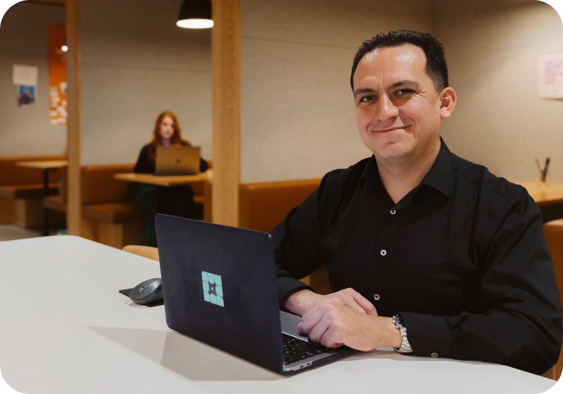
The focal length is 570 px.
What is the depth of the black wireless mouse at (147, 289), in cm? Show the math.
Edge pixels: (128, 297), (162, 284)
Real size parallel to the image plane ~ 10.6 cm
Apparent size = sqrt((162 - 128)**2 + (297 - 284)**2) = 36 px
Depth = focal length * real size / apparent size = 570 * 10.6 / 36 = 167.8 cm
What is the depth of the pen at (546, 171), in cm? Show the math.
Edge pixels: (548, 157), (542, 182)
Real size parallel to the image plane ~ 21.8 cm
Apparent size = sqrt((548 - 542)**2 + (182 - 157)**2) = 26 px
Depth = focal length * real size / apparent size = 570 * 21.8 / 26 = 477.9 cm
